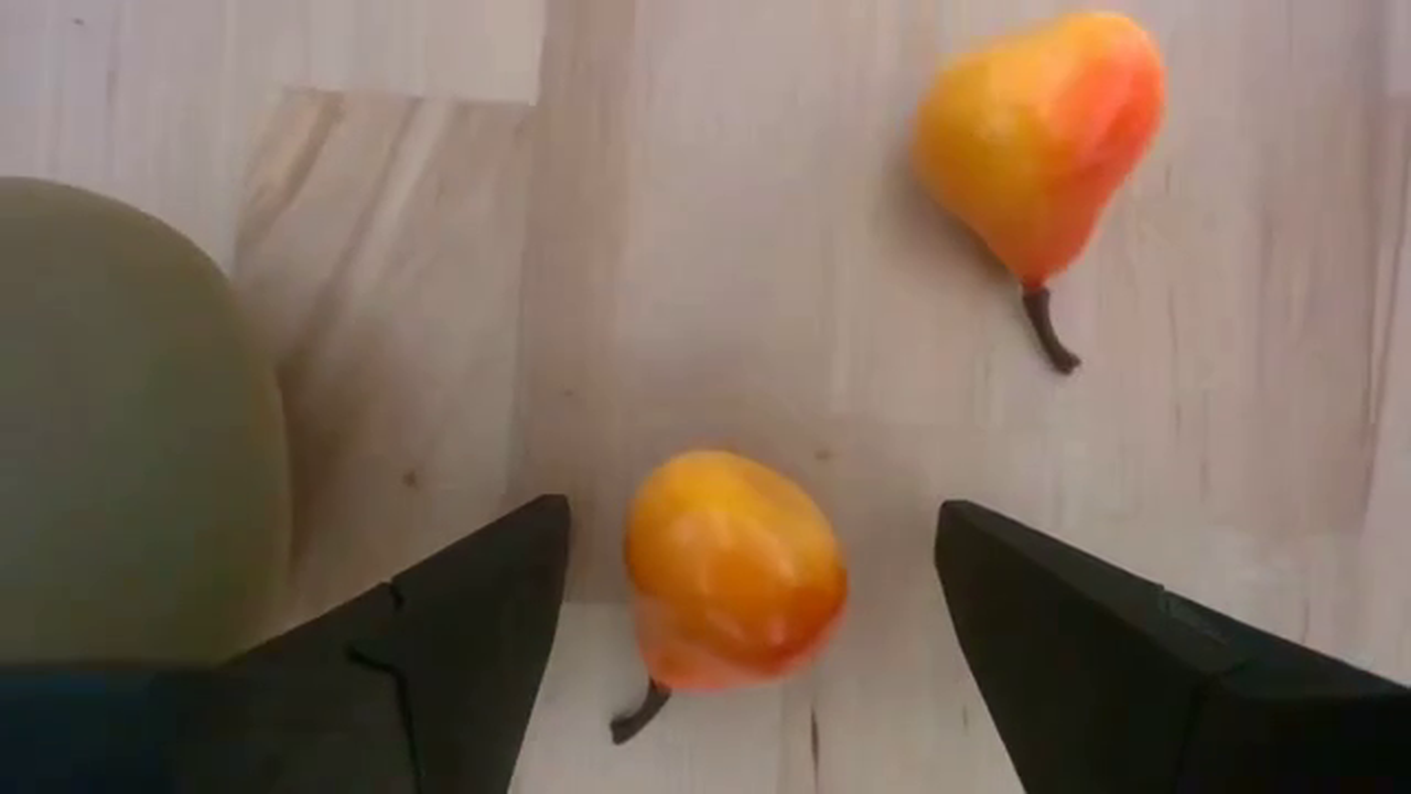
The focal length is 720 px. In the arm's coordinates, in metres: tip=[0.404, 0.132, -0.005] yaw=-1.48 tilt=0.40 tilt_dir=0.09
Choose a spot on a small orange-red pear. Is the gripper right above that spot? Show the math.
Small orange-red pear: at (735, 567)
Spot straight below the gripper: (769, 525)
Gap right in the picture ≈ -0.006 m
Gap up in the picture ≈ -0.002 m
Picture right, in the arm's axes = (cos(yaw), sin(yaw)) = (cos(-1.48), sin(-1.48)) = (0.091, -0.996)
Picture up, in the arm's axes = (-sin(yaw), cos(yaw)) = (0.996, 0.091)
Move = gap right × picture right + gap up × picture up = -0.006 × (0.091, -0.996) + (-0.002) × (0.996, 0.091) = (-0.003, 0.006) m
Goal = tip + move = (0.404, 0.132) + (-0.003, 0.006) = (0.401, 0.138) m
Length of the move = √((-0.003)² + 0.006²) = 0.007 m
Lined up (within 0.02 m)? 0.007 < 0.02, so yes
